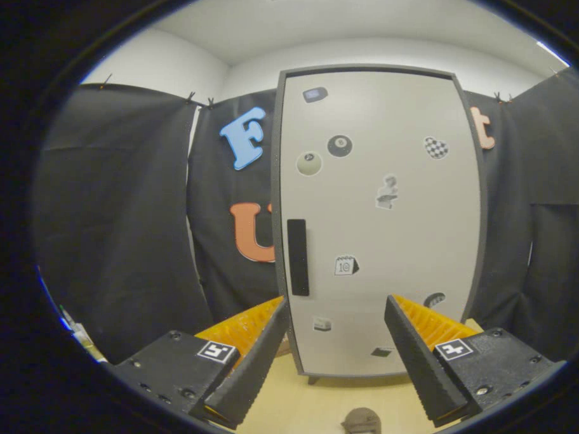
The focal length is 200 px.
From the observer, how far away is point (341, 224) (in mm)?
344

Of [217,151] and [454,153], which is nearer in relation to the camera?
[454,153]

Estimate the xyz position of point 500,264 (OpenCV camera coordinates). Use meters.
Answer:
(1.055, 0.292, 0.583)

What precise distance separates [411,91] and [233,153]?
1026 mm

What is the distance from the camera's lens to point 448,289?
274 mm

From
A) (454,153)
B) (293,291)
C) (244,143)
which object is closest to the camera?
(454,153)

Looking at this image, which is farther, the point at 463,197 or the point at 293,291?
the point at 293,291

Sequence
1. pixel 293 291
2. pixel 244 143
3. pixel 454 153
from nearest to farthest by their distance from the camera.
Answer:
1. pixel 454 153
2. pixel 293 291
3. pixel 244 143

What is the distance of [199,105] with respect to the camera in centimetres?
123.2

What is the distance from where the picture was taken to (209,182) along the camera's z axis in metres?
1.19

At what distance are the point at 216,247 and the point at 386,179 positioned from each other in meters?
1.07

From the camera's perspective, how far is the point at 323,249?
0.36 metres

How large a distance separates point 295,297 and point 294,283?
0.04 metres

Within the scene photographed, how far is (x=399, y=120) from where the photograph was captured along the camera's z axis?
295 millimetres

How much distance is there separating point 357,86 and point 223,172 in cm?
98.3

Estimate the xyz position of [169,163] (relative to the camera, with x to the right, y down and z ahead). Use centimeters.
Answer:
(-78.8, -38.0, 109.3)

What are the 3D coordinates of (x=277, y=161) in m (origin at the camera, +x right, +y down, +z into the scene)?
(-0.027, -0.122, 0.382)

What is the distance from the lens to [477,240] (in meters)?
0.25

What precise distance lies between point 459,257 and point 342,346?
329 mm

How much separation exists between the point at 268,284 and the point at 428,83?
3.717 feet

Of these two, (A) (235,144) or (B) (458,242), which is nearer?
(B) (458,242)

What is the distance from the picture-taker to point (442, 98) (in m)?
0.25

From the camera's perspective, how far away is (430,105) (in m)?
0.27
